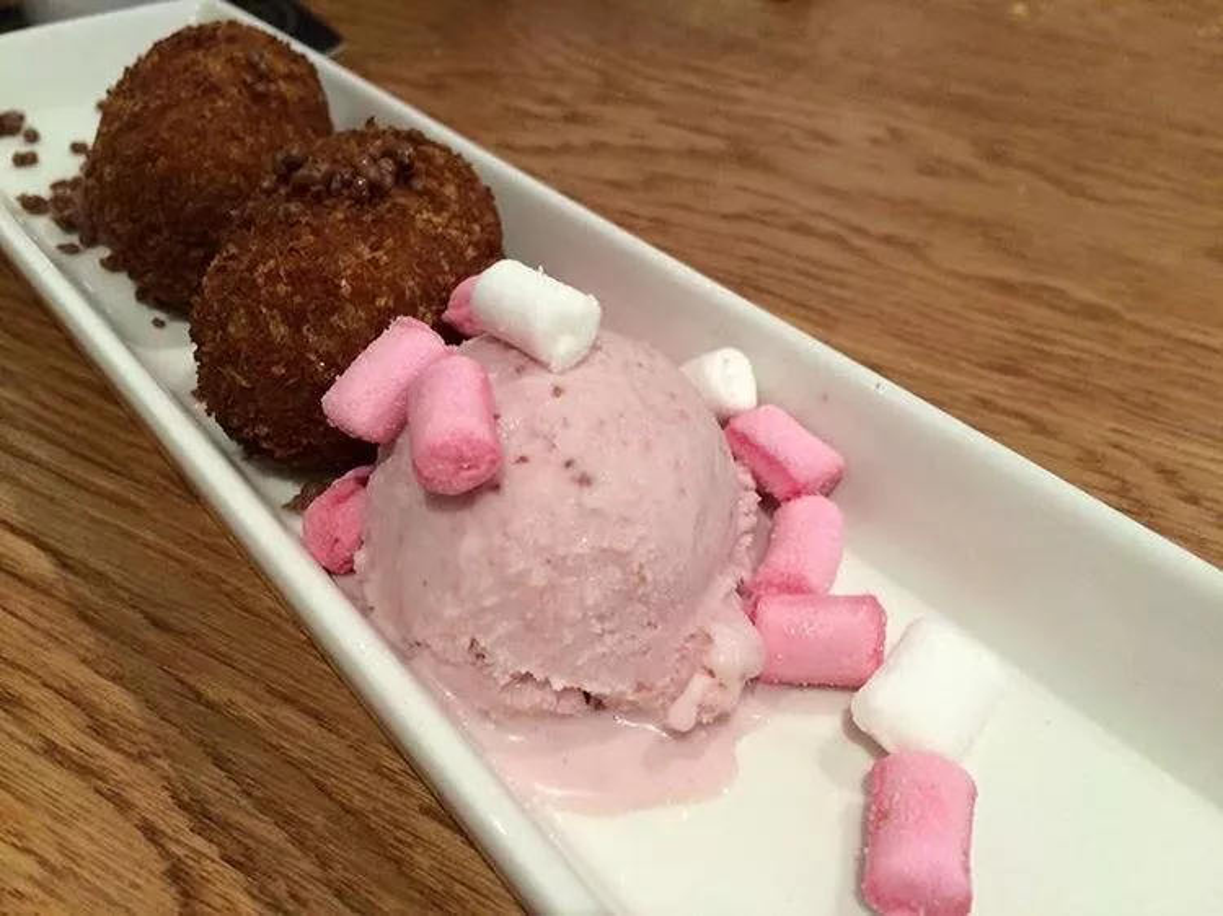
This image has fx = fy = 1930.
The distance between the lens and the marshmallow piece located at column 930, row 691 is 9 inches.
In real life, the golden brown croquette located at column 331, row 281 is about 2 inches long.
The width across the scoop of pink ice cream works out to 2 inches.
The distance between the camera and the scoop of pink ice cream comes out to 9 inches.
